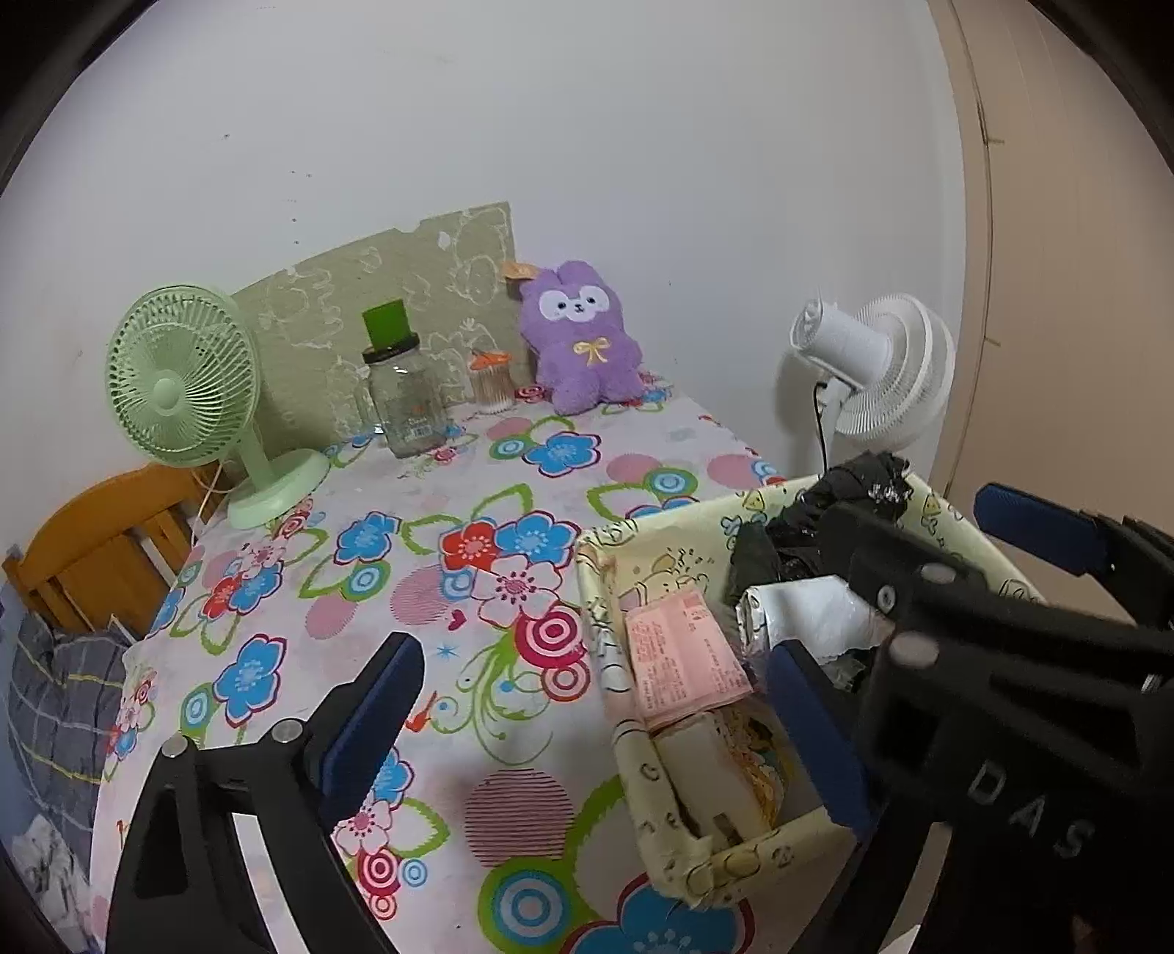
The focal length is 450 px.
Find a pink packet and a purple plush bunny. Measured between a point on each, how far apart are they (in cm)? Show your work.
Pink packet: pixel (683, 654), depth ≈ 17.0 cm
Purple plush bunny: pixel (580, 338), depth ≈ 52.9 cm
Offset across the image ≈ 27.5 cm
Depth offset = 52.9 − 17.0 = 35.9 cm
Total distance = √(offset across the image² + depth offset²) = √(27.5² + 35.9²) = 45.2 cm
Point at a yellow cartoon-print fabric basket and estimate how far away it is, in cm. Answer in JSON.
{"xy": [610, 558], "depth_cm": 20.5}
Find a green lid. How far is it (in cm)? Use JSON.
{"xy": [387, 326], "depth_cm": 45.0}
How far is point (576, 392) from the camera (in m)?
0.539
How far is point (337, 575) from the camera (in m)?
0.366
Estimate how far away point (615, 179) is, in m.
0.527
